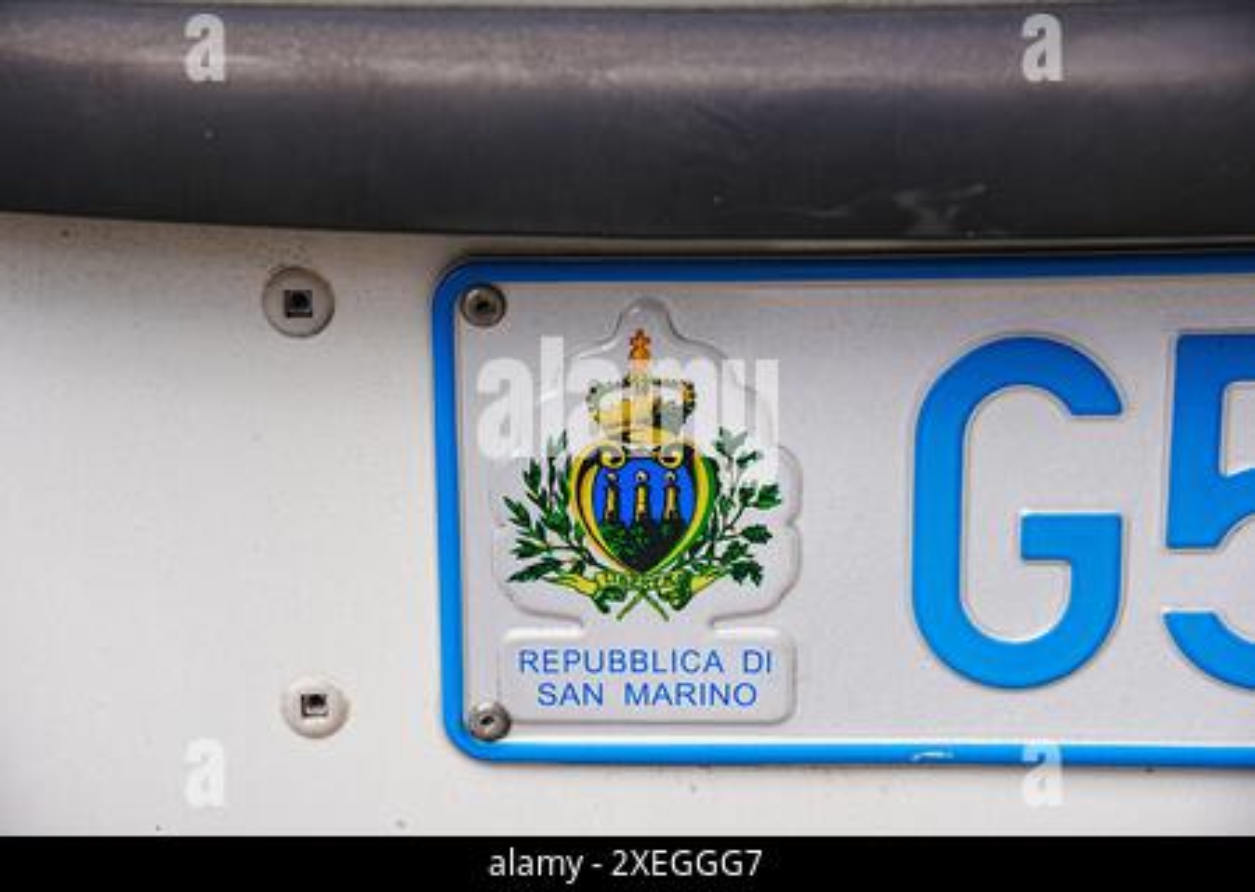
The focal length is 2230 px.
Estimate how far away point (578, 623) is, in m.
0.49
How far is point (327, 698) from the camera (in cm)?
50.4
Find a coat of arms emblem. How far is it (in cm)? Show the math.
Position in the image: (642, 500)
Edge pixels: (511, 550), (762, 455)
Size in the image = sqrt((762 - 511)**2 + (550 - 455)**2) = 268 px
True size ~ 5.8 cm
Depth = focal length * true size / size in the image = 2230 * 5.8 / 268 = 48.3 cm
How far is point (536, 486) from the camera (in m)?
0.48
